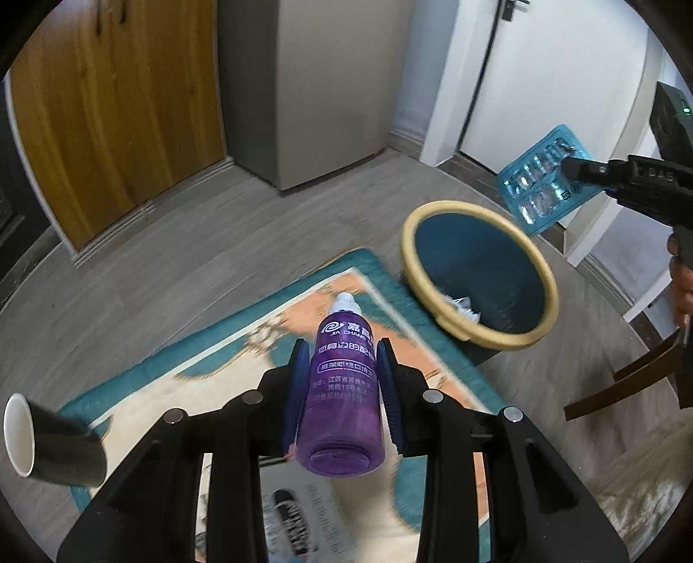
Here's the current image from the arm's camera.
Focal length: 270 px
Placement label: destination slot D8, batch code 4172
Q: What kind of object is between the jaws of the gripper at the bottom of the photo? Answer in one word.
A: Bottle
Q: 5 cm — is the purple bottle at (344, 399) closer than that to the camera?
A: no
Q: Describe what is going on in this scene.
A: A black gripper holds a purple bottle with a white top above a surface with a teal, cream and orange pattern, where a dark cup lies on its side. At the right, another black gripper holds a clear blue plastic pack near a round bin with a yellowish rim. Behind them are a grey wood-look floor, a wooden cabinet, a grey appliance-like box and a white door.
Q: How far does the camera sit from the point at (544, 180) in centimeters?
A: 16.6 cm
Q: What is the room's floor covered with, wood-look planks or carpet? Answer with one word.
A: Planks
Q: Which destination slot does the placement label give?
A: The destination slot is D8.
